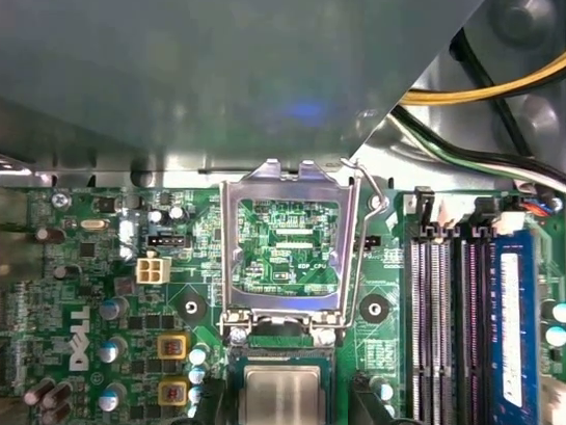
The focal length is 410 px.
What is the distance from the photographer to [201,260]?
16.9 cm

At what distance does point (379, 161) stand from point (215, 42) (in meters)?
0.126

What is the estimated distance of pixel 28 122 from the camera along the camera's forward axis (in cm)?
11.2

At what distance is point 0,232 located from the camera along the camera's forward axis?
0.141 metres

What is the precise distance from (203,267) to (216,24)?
0.118 meters

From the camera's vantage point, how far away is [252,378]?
6.26 inches

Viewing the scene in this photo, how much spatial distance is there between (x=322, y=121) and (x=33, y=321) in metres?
0.144

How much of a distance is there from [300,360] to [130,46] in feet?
0.429

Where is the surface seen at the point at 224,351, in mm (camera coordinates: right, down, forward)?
(-24, 57, 165)

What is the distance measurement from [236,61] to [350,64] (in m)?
0.022

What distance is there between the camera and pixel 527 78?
0.451ft

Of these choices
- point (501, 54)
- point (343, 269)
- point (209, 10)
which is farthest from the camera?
point (501, 54)

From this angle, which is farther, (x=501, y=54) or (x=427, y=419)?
(x=501, y=54)

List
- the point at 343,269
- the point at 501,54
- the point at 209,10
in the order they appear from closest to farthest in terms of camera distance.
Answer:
the point at 209,10 → the point at 343,269 → the point at 501,54

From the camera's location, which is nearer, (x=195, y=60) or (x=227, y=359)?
(x=195, y=60)

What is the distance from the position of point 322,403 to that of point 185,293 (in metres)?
0.071

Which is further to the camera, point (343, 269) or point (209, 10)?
point (343, 269)

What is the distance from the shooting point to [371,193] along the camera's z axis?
0.174 metres

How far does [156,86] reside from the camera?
3.52 inches

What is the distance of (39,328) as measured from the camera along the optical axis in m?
0.164

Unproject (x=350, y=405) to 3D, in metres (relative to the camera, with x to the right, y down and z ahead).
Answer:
(0.024, 0.069, 0.143)

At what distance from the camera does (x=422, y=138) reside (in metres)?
0.167

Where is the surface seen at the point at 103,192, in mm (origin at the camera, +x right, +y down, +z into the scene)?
(-76, -8, 171)
